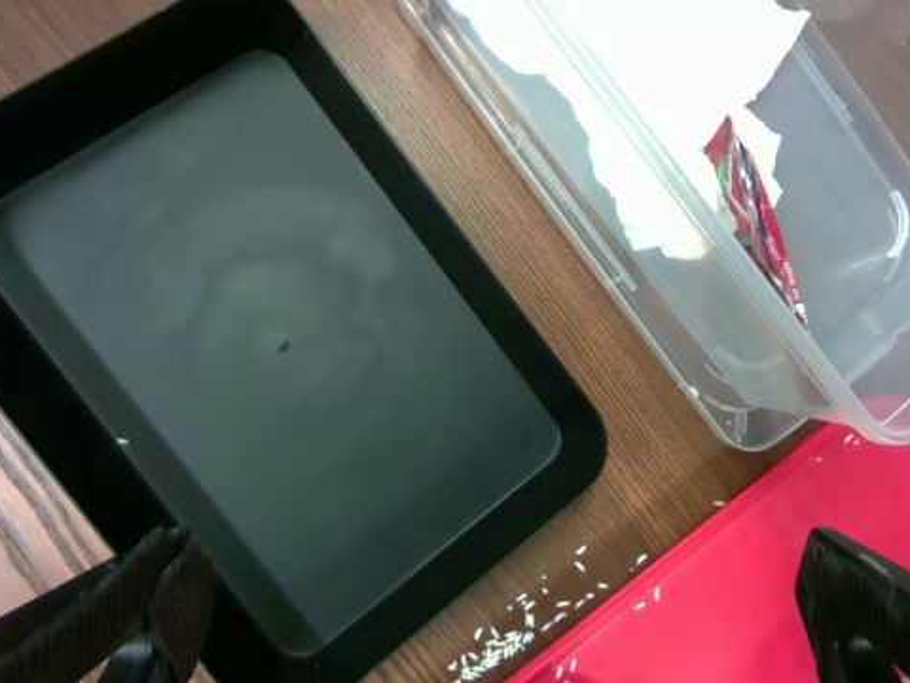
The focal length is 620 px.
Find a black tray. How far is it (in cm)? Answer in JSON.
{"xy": [215, 300], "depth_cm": 28.7}
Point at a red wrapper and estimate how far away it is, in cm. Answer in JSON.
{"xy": [759, 234], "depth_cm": 27.1}
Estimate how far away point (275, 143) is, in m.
0.298
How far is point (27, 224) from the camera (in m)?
0.275
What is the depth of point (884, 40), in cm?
32.7
